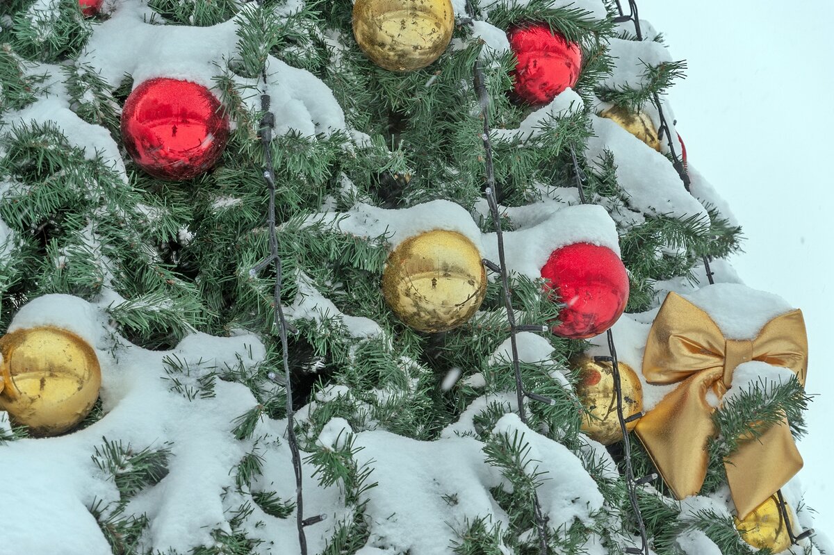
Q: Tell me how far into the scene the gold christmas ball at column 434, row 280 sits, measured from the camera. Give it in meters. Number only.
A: 1.42
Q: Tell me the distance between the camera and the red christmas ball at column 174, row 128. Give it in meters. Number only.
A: 1.36
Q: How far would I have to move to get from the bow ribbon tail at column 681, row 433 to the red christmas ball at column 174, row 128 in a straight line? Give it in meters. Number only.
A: 0.87
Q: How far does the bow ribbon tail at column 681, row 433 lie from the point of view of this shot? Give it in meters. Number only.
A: 1.61
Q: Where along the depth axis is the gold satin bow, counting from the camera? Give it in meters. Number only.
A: 1.63
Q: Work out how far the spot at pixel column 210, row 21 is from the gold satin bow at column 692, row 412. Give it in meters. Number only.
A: 0.92
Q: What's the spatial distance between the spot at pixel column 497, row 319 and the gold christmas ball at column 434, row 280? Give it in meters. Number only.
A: 0.13
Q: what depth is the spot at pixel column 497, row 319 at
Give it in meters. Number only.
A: 1.49
